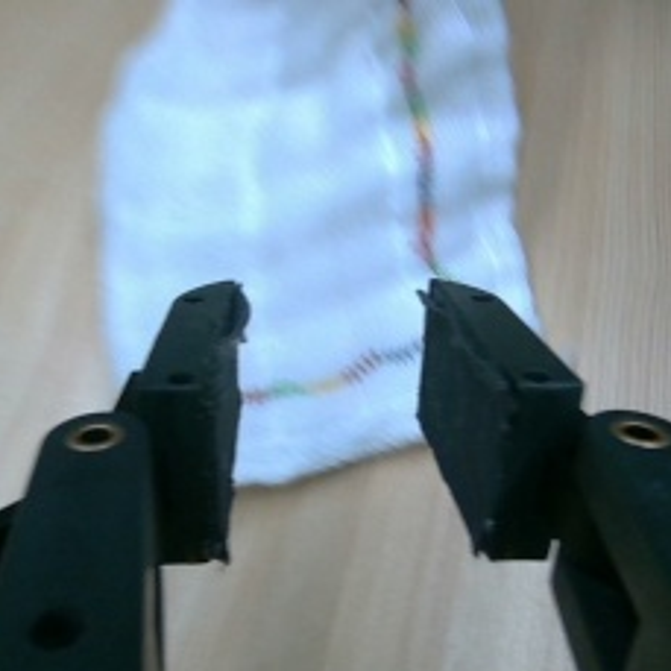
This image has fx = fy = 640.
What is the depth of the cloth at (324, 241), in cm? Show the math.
True size ≈ 15.8 cm
Opposite edges: (104, 241), (517, 241)
Size in pixels = 517 − 104 = 413 px
Distance from the camera = focal length × true size / size in pixels = 640 × 15.8 / 413 = 24.5 cm
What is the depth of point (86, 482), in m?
0.067
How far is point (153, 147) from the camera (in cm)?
28.1
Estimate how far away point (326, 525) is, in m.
0.182
